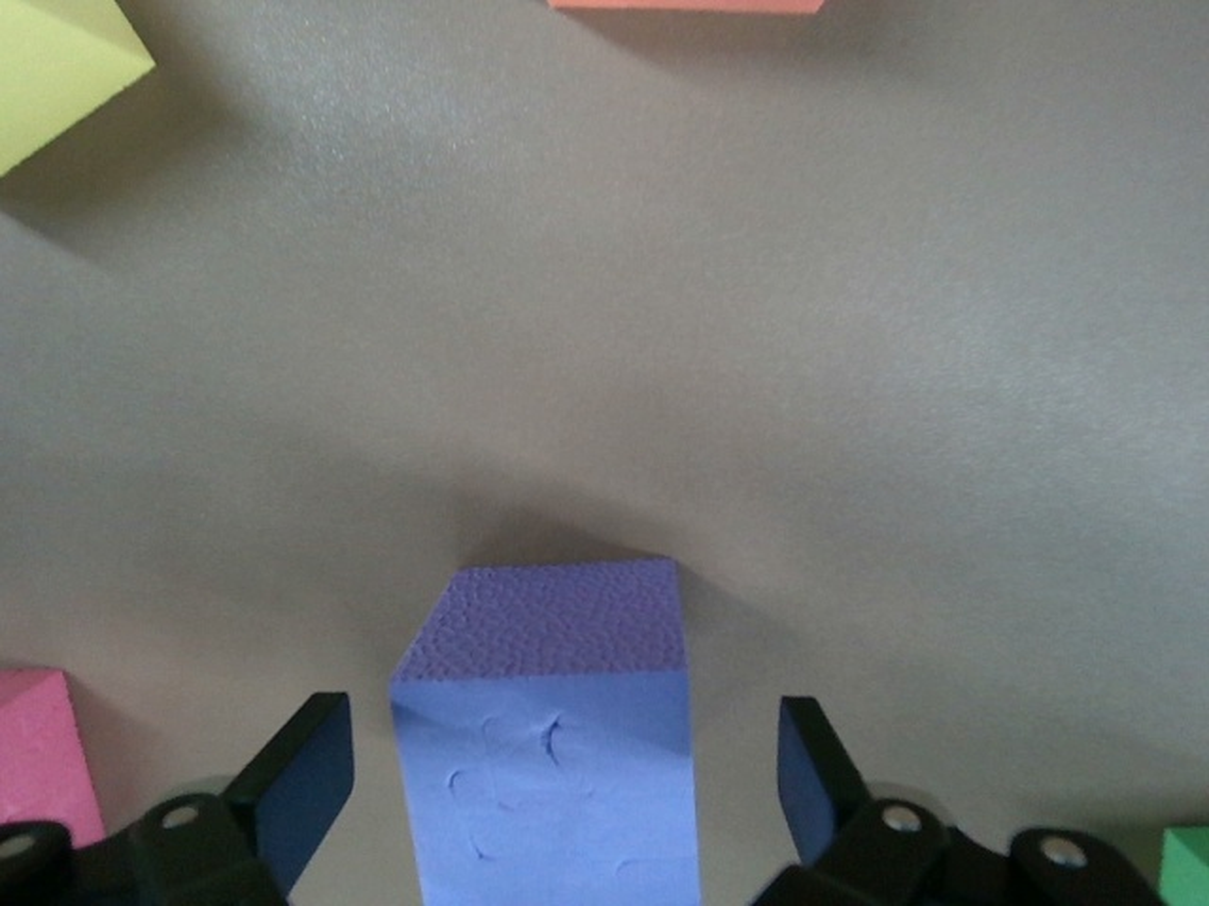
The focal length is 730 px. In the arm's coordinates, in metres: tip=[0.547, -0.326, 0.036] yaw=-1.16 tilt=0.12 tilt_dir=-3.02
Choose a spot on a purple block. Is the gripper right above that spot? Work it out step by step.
Purple block: at (539, 689)
Going straight down, the gripper lands at: (564, 737)
Error right in the image ≈ -0.003 m
Error up in the image ≈ 0.021 m
Image right, in the arm's axes = (cos(yaw), sin(yaw)) = (cos(-1.16), sin(-1.16)) = (0.399, -0.917)
Image up, in the arm's axes = (-sin(yaw), cos(yaw)) = (0.917, 0.399)
Move = error right × image right + error up × image up = -0.003 × (0.399, -0.917) + 0.021 × (0.917, 0.399) = (0.018, 0.011) m
New position = tip + move = (0.547, -0.326) + (0.018, 0.011) = (0.565, -0.315) m
Distance to move = √(0.018² + 0.011²) = 0.021 m
Lined up (within 0.02 m)? 0.021 ≥ 0.02, so no
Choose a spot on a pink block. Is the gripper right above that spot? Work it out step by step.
Pink block: at (44, 769)
Going straight down, the gripper lands at: (564, 737)
Error right in the image ≈ -0.153 m
Error up in the image ≈ -0.031 m
Image right, in the arm's axes = (cos(yaw), sin(yaw)) = (cos(-1.16), sin(-1.16)) = (0.399, -0.917)
Image up, in the arm's axes = (-sin(yaw), cos(yaw)) = (0.917, 0.399)
Move = error right × image right + error up × image up = -0.153 × (0.399, -0.917) + (-0.031) × (0.917, 0.399) = (-0.089, 0.128) m
New position = tip + move = (0.547, -0.326) + (-0.089, 0.128) = (0.458, -0.198) m
Distance to move = √((-0.089)² + 0.128²) = 0.156 m
Lined up (within 0.02 m)? 0.156 ≥ 0.02, so no
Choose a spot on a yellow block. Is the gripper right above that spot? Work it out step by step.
Yellow block: at (68, 51)
Going straight down, the gripper lands at: (564, 737)
Error right in the image ≈ -0.106 m
Error up in the image ≈ 0.151 m
Image right, in the arm's axes = (cos(yaw), sin(yaw)) = (cos(-1.16), sin(-1.16)) = (0.399, -0.917)
Image up, in the arm's axes = (-sin(yaw), cos(yaw)) = (0.917, 0.399)
Move = error right × image right + error up × image up = -0.106 × (0.399, -0.917) + 0.151 × (0.917, 0.399) = (0.096, 0.157) m
New position = tip + move = (0.547, -0.326) + (0.096, 0.157) = (0.643, -0.169) m
Distance to move = √(0.096² + 0.157²) = 0.184 m
Lined up (within 0.02 m)? 0.184 ≥ 0.02, so no
